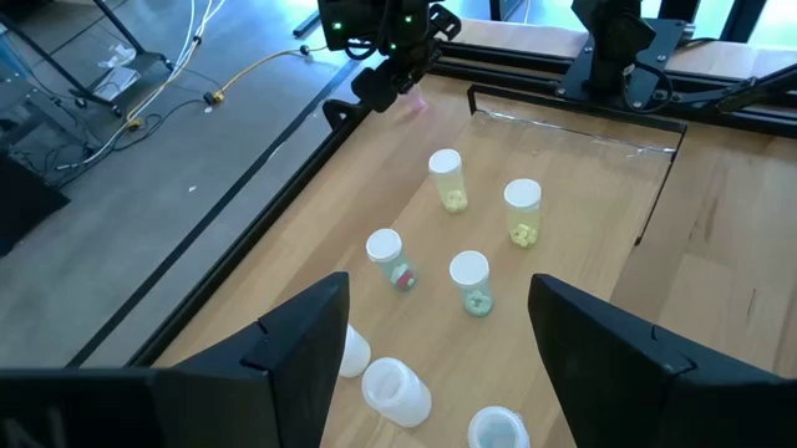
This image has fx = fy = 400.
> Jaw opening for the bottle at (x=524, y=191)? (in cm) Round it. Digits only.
2
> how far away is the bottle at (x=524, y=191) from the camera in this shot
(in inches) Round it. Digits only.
12
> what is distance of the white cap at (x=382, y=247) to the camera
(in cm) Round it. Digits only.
30
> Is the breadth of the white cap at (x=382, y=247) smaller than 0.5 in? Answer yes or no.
No
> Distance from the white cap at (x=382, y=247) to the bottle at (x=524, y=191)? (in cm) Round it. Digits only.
11
